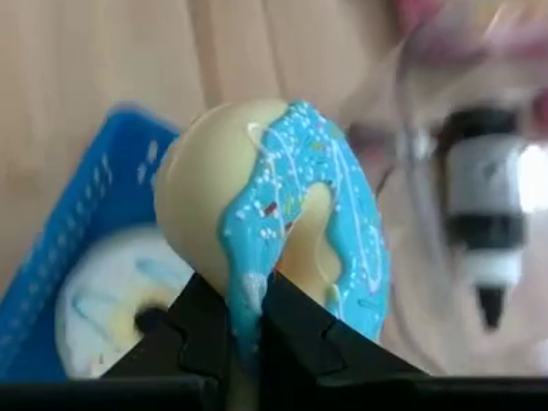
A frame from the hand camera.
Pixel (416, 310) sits 27.2cm from the camera.
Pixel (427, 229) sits 28.1cm from the camera.
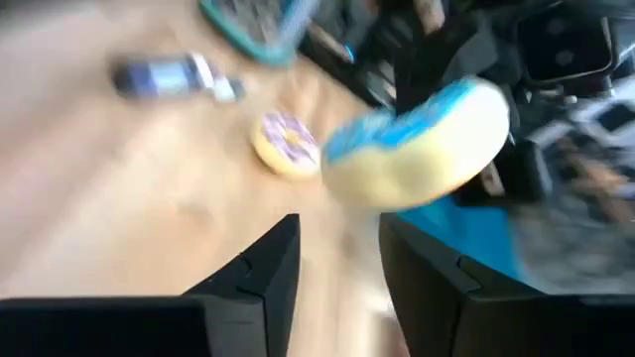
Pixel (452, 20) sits 18.2cm from the camera.
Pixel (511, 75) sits 19.8cm from the camera.
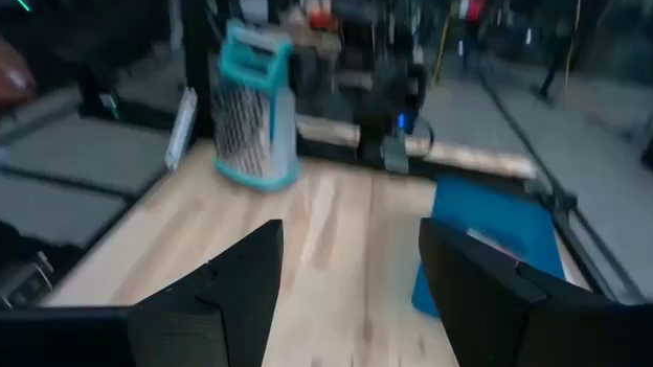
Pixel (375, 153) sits 68.9cm from the camera.
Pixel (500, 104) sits 365.6cm from the camera.
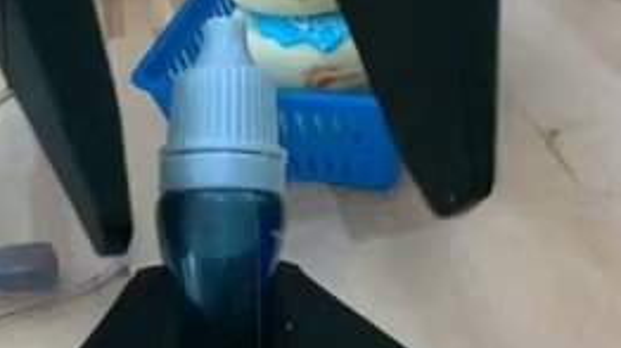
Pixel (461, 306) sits 28.0cm from the camera.
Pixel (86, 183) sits 8.9cm from the camera.
